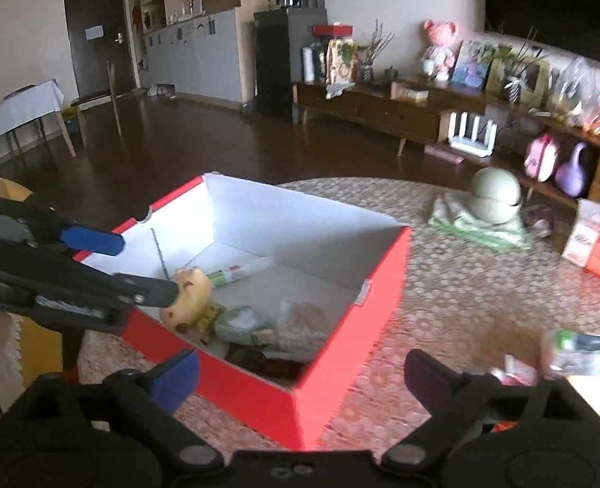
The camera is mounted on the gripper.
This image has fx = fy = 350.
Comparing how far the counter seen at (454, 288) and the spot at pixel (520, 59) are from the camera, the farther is the spot at pixel (520, 59).
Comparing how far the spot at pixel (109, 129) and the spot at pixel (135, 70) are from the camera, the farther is the spot at pixel (135, 70).
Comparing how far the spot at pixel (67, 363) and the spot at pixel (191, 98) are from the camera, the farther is the spot at pixel (191, 98).
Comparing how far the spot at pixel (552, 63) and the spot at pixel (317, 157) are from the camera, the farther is the spot at pixel (317, 157).
